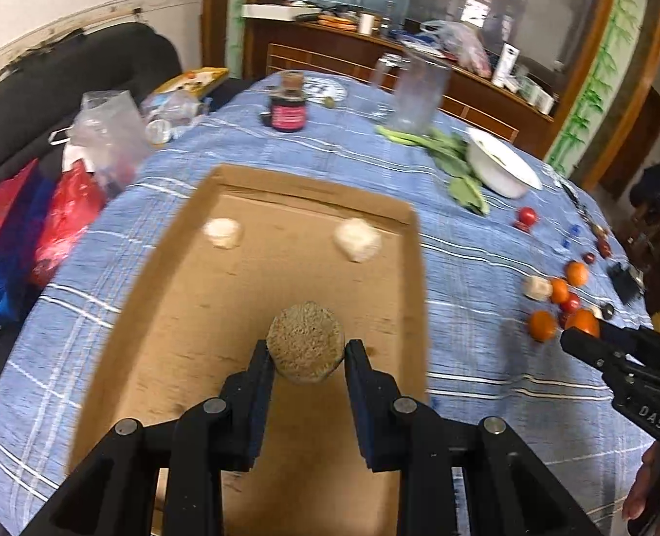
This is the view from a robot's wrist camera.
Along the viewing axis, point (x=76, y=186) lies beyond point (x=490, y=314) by 18.6 cm.
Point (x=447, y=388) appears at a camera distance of 21.5 cm.
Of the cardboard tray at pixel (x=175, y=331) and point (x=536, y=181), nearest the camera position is the cardboard tray at pixel (x=175, y=331).
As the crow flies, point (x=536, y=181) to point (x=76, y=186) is 89.1 cm.
